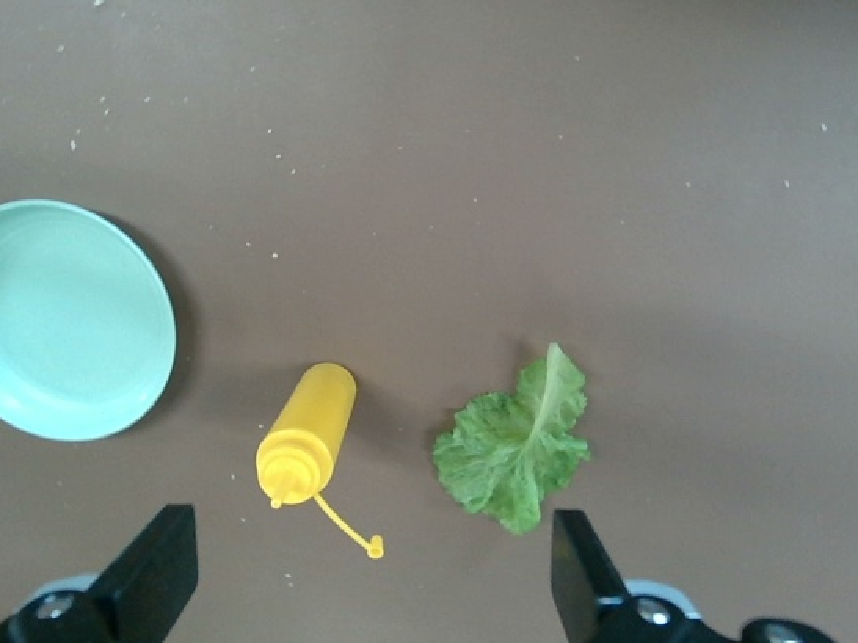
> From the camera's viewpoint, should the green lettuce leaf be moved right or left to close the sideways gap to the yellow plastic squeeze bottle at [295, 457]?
left
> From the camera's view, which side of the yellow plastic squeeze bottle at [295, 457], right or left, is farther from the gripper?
left
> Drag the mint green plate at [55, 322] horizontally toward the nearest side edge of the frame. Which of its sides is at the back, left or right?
right
